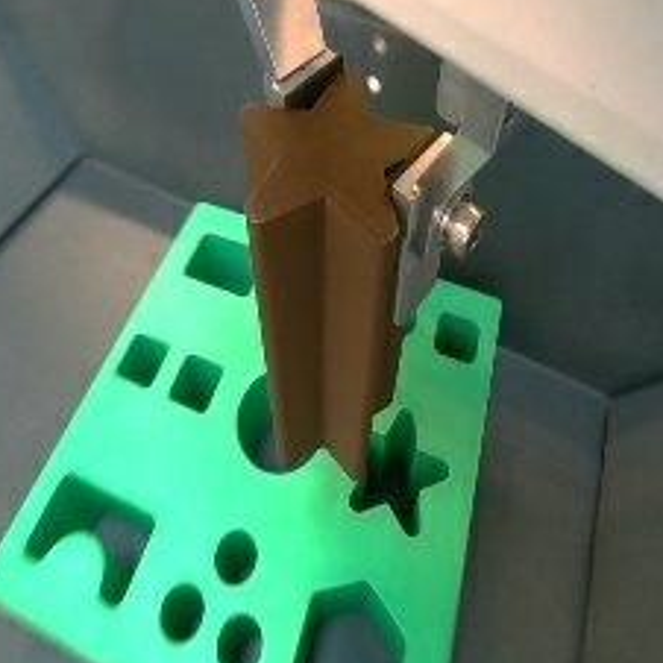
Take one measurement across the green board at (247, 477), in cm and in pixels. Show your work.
Real size ~ 22.7 cm
Opposite edges: (71, 420), (464, 549)
Size in pixels = sqrt((464 - 71)**2 + (549 - 420)**2) = 414 px
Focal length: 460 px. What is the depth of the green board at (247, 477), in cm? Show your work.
Distance = focal length * real size / size in pixels = 460 * 22.7 / 414 = 25.2 cm
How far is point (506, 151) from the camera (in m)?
0.270
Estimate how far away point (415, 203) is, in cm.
10.2
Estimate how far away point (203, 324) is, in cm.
29.7
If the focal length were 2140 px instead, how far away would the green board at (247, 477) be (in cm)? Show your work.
Distance = focal length * real size / size in pixels = 2140 * 22.7 / 414 = 117.3 cm
